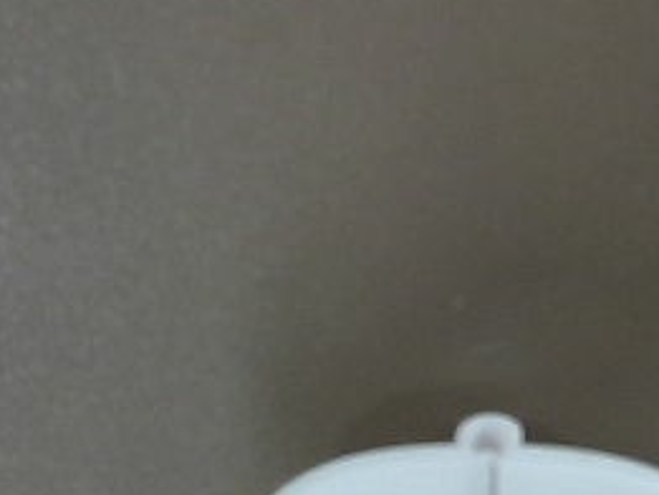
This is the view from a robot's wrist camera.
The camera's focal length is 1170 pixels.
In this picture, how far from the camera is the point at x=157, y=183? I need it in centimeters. 11.6 centimetres
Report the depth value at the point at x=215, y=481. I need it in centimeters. 13.3 centimetres
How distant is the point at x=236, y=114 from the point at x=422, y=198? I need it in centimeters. 1.9 centimetres
